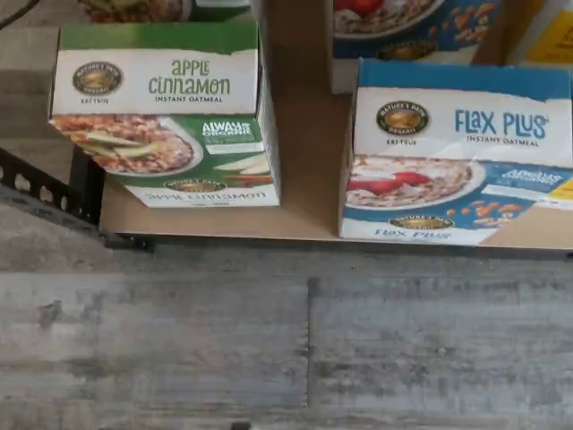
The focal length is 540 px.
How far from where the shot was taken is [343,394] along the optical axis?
0.55m

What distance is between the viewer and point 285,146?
52.1cm

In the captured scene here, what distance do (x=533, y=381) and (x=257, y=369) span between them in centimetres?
27.8

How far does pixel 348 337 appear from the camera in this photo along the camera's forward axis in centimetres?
56.2

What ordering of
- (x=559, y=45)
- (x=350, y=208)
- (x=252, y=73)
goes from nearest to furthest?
(x=252, y=73) < (x=350, y=208) < (x=559, y=45)

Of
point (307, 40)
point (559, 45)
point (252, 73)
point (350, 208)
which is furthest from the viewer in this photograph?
point (307, 40)

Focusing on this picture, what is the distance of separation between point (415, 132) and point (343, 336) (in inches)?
12.08

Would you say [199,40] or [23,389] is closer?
[199,40]

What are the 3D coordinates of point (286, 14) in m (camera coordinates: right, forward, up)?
(-0.008, 0.557, 0.215)

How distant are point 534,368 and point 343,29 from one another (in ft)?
1.25

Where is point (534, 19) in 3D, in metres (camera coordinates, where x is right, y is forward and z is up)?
(0.203, 0.460, 0.174)

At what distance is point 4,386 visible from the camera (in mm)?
575

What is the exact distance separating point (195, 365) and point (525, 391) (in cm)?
33.5

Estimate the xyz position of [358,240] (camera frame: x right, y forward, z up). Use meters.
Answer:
(0.060, 0.503, -0.015)

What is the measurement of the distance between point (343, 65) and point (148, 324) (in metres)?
0.33

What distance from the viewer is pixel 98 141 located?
0.34 meters

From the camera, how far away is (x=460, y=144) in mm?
303

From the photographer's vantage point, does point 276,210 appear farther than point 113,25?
Yes

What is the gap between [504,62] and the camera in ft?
1.74

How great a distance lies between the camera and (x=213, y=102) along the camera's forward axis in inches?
12.49

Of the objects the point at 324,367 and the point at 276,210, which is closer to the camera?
the point at 276,210

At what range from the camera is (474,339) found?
1.821ft

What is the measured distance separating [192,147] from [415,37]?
20.6cm
